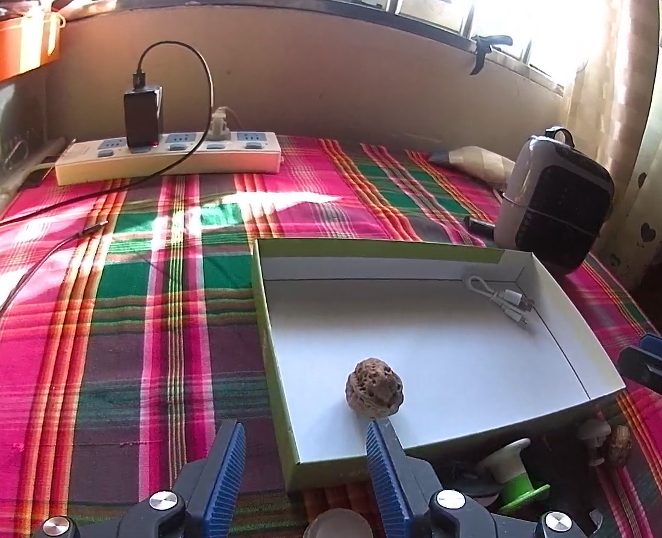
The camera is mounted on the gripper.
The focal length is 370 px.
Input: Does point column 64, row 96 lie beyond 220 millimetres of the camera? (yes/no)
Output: Yes
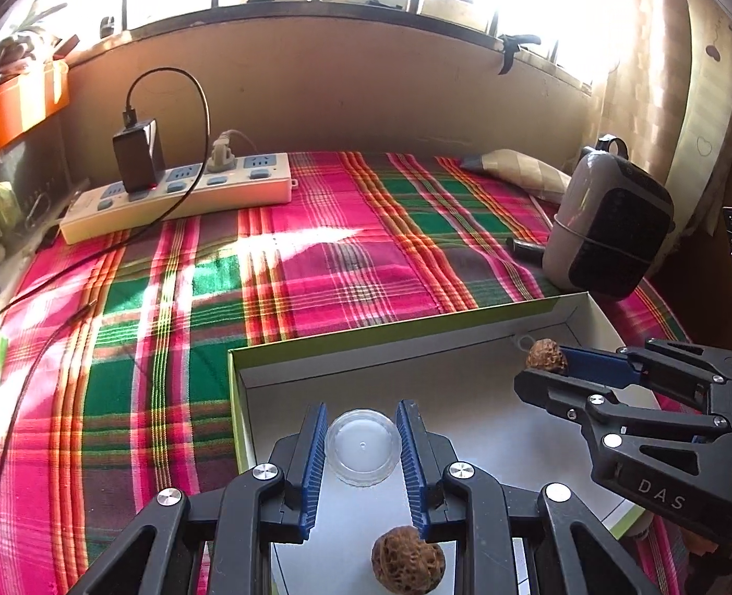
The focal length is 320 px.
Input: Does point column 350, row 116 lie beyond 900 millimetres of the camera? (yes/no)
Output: No
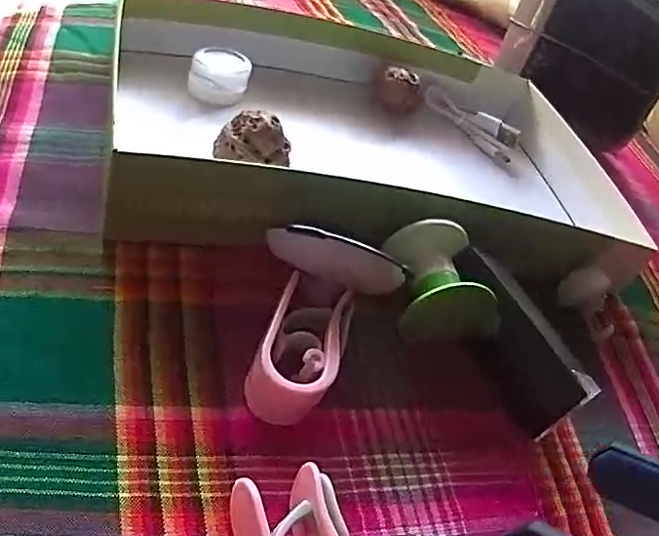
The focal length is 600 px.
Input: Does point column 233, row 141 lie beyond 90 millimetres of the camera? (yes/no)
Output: Yes
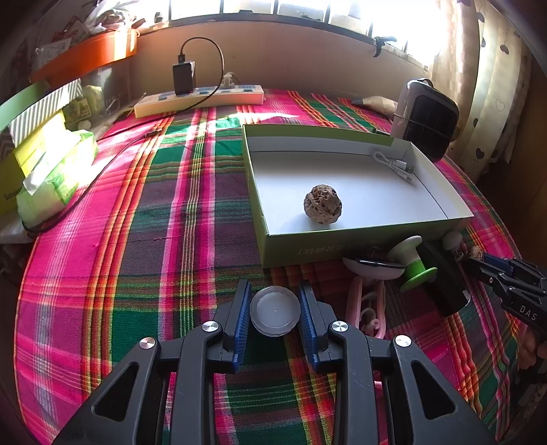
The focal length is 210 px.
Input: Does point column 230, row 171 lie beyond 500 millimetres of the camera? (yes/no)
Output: No
